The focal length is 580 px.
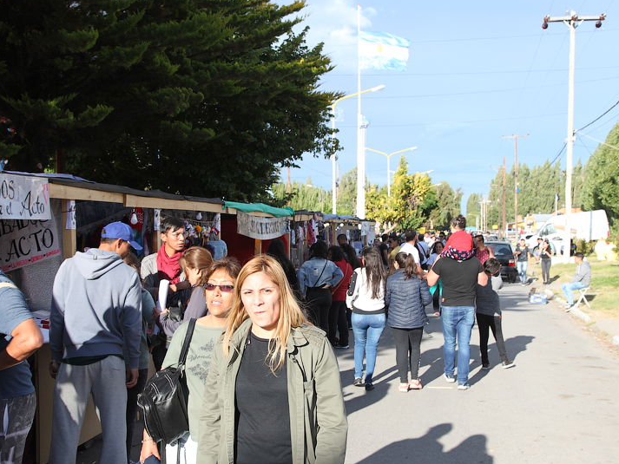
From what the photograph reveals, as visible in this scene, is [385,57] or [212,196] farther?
[385,57]

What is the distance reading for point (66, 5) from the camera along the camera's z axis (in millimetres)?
8713

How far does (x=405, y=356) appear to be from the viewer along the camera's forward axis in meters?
7.28

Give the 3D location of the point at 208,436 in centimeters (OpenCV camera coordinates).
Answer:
(-47, 95, 270)

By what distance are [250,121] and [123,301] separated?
11.6 metres

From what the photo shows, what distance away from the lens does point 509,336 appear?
38.2 ft

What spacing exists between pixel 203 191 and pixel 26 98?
7.03 meters

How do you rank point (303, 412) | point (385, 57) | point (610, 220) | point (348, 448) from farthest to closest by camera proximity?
1. point (610, 220)
2. point (385, 57)
3. point (348, 448)
4. point (303, 412)

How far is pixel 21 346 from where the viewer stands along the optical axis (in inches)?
121

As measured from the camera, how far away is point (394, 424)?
6.14m

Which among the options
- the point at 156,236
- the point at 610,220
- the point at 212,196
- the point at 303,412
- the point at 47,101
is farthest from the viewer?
the point at 610,220

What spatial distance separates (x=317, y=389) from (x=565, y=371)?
7.22 meters

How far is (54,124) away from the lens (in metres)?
9.61

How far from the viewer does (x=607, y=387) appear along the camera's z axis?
7.77 metres

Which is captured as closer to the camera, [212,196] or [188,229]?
[188,229]

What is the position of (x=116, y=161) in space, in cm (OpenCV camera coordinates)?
(-567, -207, 1679)

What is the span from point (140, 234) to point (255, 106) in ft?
20.8

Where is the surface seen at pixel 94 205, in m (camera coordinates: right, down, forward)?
(-2.94, -0.37, 7.78)

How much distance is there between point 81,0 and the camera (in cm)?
876

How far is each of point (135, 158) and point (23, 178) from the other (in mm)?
12444

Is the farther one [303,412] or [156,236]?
[156,236]

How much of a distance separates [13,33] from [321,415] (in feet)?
28.6

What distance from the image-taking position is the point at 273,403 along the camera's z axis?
259cm
